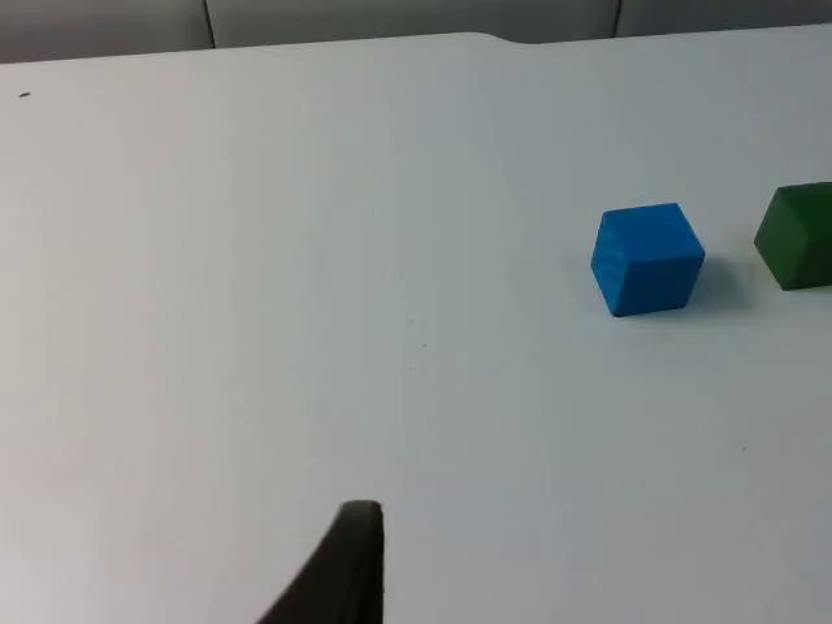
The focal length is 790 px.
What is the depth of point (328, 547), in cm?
10.0
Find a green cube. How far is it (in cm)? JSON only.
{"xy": [801, 234], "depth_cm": 51.4}
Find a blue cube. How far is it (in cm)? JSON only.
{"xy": [646, 259], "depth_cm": 49.1}
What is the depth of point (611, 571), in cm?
41.4
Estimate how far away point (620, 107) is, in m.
0.68
